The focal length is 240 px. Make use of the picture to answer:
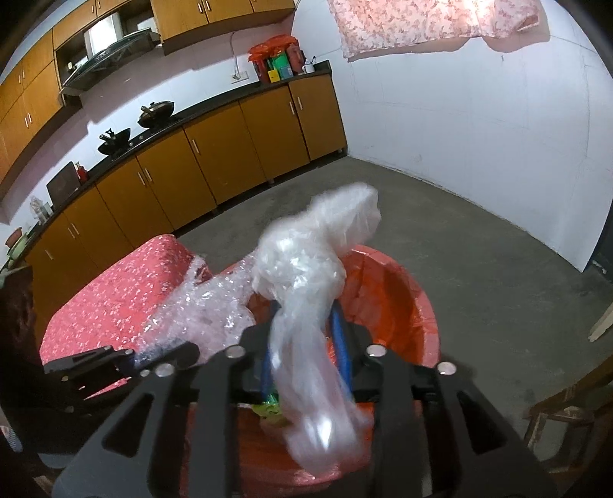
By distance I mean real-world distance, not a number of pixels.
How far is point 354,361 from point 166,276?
37.7 centimetres

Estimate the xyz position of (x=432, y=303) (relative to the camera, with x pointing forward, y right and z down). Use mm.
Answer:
(696, 427, 178)

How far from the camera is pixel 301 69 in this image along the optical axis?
151.9cm

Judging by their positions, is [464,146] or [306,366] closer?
[306,366]

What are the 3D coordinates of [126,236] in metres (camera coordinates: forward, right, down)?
(1.362, -1.319, -0.099)

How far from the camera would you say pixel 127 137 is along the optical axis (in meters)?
1.235

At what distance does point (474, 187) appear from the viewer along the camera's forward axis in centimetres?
94.6

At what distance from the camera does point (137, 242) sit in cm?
142.7

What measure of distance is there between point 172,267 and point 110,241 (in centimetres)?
151.2

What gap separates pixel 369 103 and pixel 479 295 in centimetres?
132.5

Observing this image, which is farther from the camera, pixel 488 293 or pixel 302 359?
pixel 488 293

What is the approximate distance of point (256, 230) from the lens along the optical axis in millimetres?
1340

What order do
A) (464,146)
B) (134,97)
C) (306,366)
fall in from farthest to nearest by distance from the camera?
(134,97)
(464,146)
(306,366)

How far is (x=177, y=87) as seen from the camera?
4.651ft

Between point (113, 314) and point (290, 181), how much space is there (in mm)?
1609

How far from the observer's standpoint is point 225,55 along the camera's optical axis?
1.440m

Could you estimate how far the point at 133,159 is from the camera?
1161 millimetres

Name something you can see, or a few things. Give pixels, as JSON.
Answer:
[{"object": "clear plastic bag", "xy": [307, 268]}]
